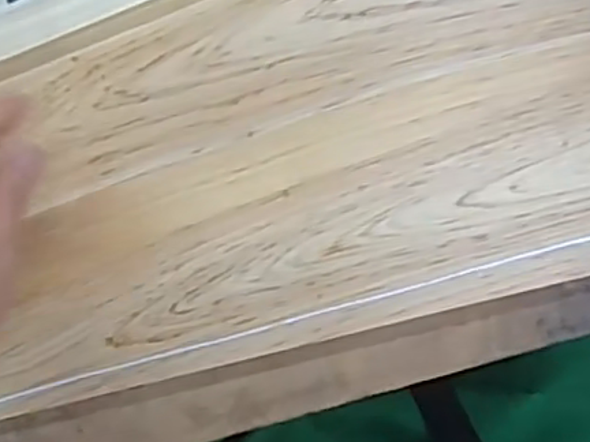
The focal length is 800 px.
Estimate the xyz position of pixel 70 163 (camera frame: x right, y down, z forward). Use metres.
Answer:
(-0.122, -0.031, 0.424)

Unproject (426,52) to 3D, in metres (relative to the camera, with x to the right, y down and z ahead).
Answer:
(0.069, -0.089, 0.417)

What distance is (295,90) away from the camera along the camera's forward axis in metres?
0.420

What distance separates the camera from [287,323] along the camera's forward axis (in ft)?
1.381

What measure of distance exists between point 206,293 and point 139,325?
0.129 feet

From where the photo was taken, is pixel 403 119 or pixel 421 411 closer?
pixel 403 119

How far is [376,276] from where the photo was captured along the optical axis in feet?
1.381

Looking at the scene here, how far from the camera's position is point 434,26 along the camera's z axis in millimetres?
416

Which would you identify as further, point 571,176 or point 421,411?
point 421,411

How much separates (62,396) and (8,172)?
134mm

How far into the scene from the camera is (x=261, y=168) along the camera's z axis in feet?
1.382

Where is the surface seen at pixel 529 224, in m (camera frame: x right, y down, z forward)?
(0.119, 0.001, 0.418)

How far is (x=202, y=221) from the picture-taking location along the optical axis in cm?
42.6

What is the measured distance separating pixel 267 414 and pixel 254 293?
0.063 m

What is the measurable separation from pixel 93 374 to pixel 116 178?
106 millimetres

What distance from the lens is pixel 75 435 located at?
0.437 meters

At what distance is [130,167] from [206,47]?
0.077 metres

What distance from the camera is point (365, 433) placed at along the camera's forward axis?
20.12 inches

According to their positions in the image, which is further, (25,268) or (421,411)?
(421,411)

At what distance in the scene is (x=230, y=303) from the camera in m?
0.424

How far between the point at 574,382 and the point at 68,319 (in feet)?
0.998
